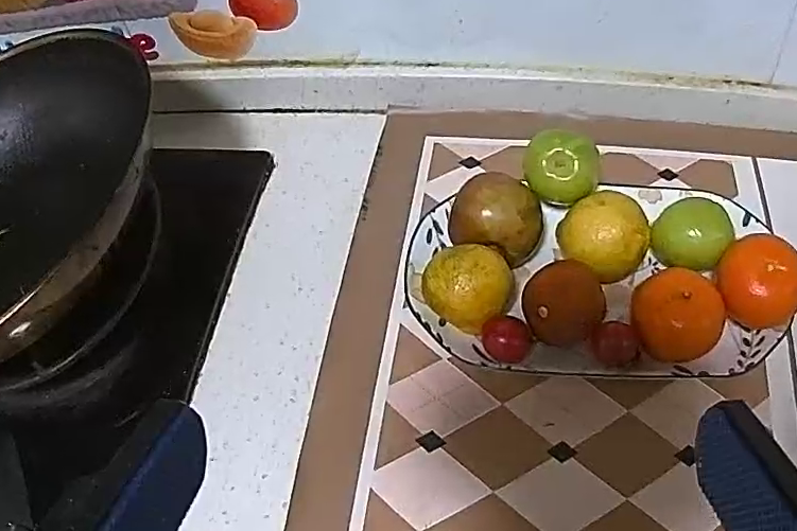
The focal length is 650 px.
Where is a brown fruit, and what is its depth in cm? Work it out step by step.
Pixel: (562, 302)
Opposite edges: (541, 268), (585, 337)
Apparent size = sqrt((585 - 541)^2 + (337 - 268)^2) = 82 px
True size: about 5.2 cm
Distance = focal length * true size / apparent size = 650 * 5.2 / 82 = 41.2 cm
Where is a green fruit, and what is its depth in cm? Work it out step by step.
Pixel: (562, 163)
Opposite edges: (523, 167), (599, 167)
Apparent size = 599 - 523 = 76 px
True size: about 5.3 cm
Distance = focal length * true size / apparent size = 650 * 5.3 / 76 = 45.3 cm
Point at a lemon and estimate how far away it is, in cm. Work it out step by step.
Pixel: (604, 230)
Opposite edges: (570, 208), (643, 258)
Apparent size = sqrt((643 - 570)^2 + (258 - 208)^2) = 88 px
True size: about 6.0 cm
Distance = focal length * true size / apparent size = 650 * 6.0 / 88 = 44.3 cm
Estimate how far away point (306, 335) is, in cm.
45.8
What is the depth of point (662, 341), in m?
0.394
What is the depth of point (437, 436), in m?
0.406
